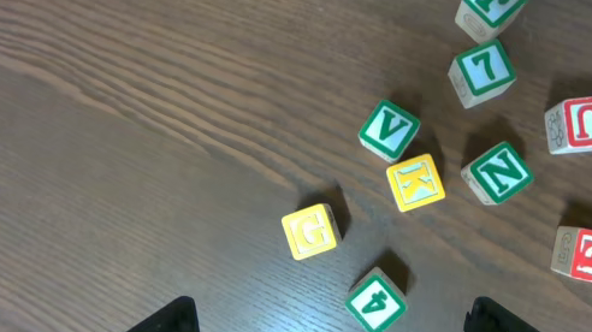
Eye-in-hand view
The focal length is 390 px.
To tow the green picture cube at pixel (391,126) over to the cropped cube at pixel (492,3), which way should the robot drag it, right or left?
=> Right.
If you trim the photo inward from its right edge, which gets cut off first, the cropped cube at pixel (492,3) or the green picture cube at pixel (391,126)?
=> The cropped cube.
